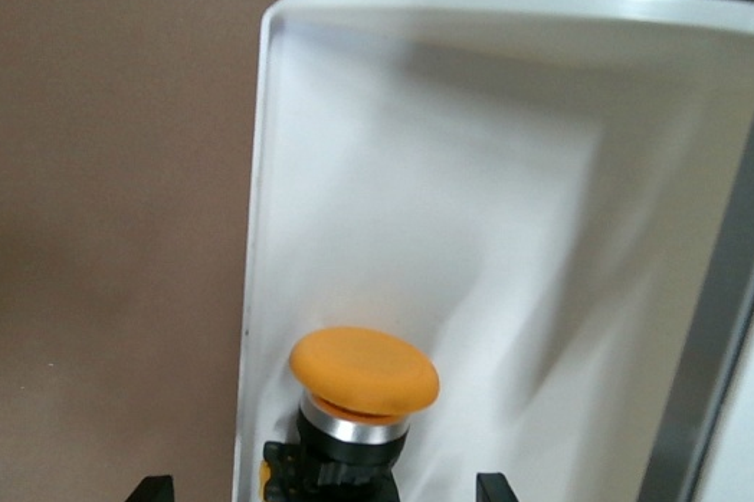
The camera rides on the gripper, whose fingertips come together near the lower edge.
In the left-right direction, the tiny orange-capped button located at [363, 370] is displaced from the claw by 0.011 m to the right.
